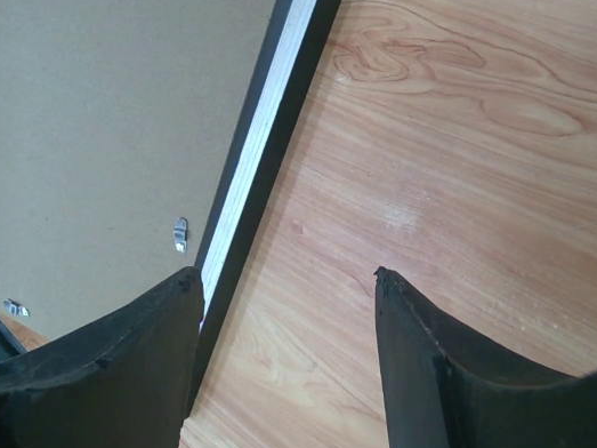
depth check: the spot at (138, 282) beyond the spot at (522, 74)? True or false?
True
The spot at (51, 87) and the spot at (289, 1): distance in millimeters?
It's about 163 mm.
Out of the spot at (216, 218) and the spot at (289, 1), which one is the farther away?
Probably the spot at (216, 218).
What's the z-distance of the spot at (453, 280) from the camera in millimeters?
It's 238 mm away.
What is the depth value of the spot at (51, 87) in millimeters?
That's 309 mm.
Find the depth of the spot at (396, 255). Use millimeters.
Roughly 255 mm.
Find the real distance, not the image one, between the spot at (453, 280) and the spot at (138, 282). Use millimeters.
Somewhere around 202 mm.
